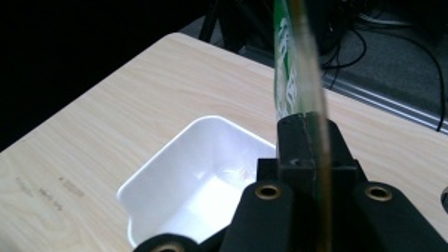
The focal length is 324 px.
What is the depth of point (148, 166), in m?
0.306
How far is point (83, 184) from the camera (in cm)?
40.7
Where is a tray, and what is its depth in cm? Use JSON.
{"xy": [180, 183], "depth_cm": 35.3}
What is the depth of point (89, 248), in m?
0.352
